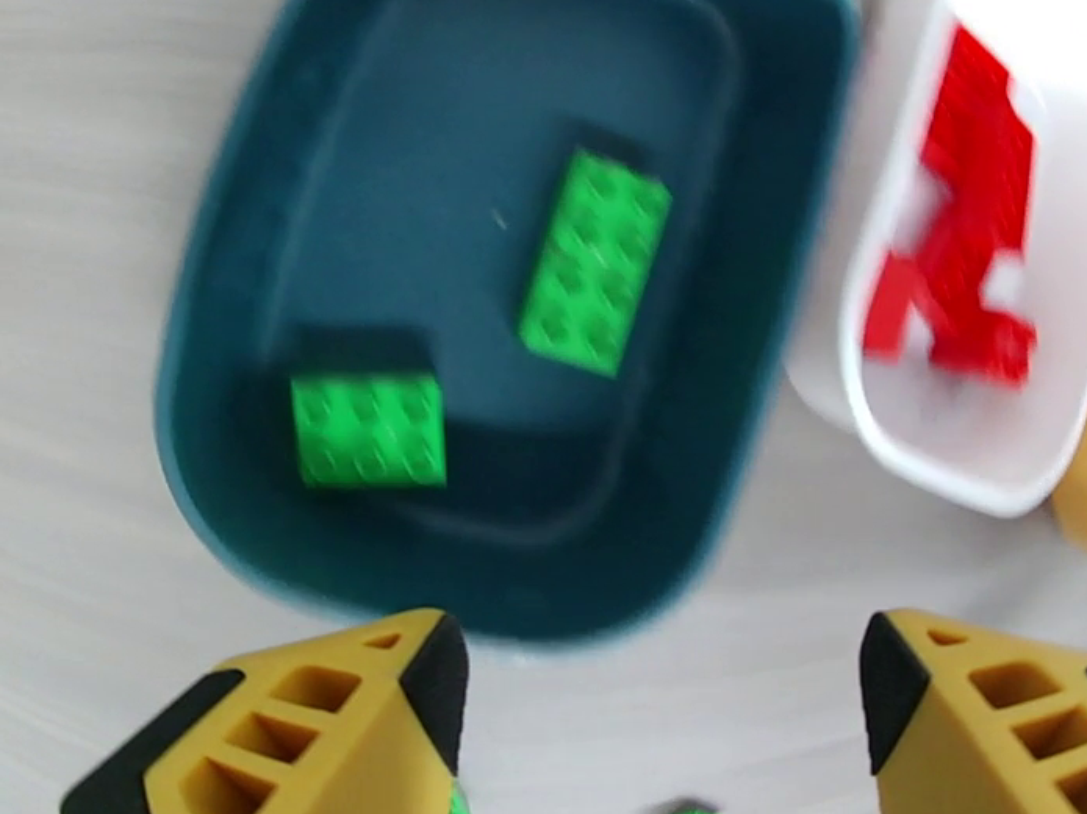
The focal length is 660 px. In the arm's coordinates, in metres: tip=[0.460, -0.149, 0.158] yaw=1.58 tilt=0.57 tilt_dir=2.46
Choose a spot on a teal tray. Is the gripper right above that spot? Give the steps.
Teal tray: pixel (215, 346)
Going straight down, the gripper lands at: (489, 464)
Error right in the image ≈ -0.087 m
Error up in the image ≈ 0.044 m
Image right, in the arm's axes = (cos(yaw), sin(yaw)) = (cos(1.58), sin(1.58)) = (-0.009, 1.000)
Image up, in the arm's axes = (-sin(yaw), cos(yaw)) = (-1.000, -0.009)
Move = error right × image right + error up × image up = -0.087 × (-0.009, 1.000) + 0.044 × (-1.000, -0.009) = (-0.043, -0.087) m
Target = tip + move = (0.460, -0.149) + (-0.043, -0.087) = (0.417, -0.236) m
Length of the move = √((-0.043)² + (-0.087)²) = 0.097 m
Lined up (within 0.02 m)? 0.097 ≥ 0.02, so no
